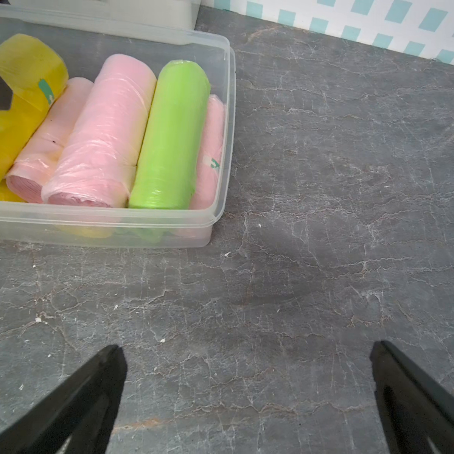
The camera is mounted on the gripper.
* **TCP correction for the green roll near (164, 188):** left: 0.064 m, up: 0.022 m
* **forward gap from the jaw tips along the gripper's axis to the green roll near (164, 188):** 0.121 m
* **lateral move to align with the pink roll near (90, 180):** left: 0.114 m
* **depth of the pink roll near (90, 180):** 0.184 m
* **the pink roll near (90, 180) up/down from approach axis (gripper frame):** up: 0.030 m
